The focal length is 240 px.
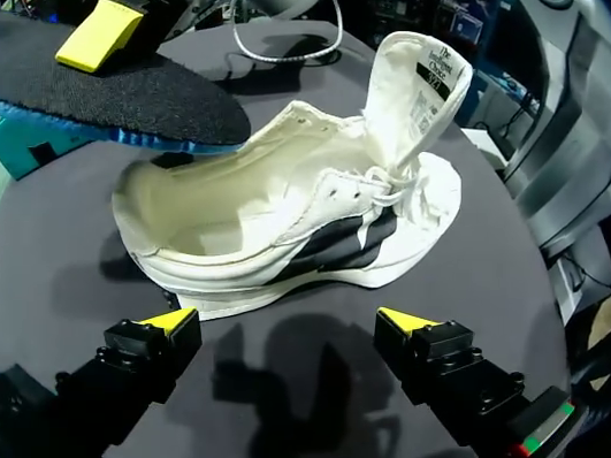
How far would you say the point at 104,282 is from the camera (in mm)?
173

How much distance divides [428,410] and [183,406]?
20.0 centimetres

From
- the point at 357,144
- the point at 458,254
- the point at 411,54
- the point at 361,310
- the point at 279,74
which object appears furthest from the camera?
the point at 279,74

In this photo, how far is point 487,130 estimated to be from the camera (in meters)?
0.776

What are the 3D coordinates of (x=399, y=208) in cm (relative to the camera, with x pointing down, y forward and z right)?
(-1.4, 16.7, 6.8)

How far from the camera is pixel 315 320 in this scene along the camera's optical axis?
0.598ft

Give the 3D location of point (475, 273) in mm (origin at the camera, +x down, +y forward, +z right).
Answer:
(48, 210, 182)

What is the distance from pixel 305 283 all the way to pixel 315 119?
0.407ft

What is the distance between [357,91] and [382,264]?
32.4 cm

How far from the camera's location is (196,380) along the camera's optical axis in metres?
0.147

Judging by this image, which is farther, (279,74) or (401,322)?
(279,74)

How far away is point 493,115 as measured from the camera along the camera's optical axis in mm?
771

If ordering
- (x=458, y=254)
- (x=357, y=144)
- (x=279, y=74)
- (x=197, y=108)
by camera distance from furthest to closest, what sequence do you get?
(x=279, y=74) > (x=458, y=254) > (x=357, y=144) > (x=197, y=108)

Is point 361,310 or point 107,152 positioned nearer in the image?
point 361,310

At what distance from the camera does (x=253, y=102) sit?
1.058 feet

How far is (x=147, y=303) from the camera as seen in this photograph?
0.566 feet

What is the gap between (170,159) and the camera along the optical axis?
25.3 cm

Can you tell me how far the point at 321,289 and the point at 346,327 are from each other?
0.124 ft

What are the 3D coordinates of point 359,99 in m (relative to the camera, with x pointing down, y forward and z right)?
(-0.210, 0.350, 0.089)

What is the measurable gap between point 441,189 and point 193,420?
0.918ft

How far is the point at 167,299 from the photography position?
17.3cm

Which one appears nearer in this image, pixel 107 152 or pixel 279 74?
pixel 107 152

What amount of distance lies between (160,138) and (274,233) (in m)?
0.069
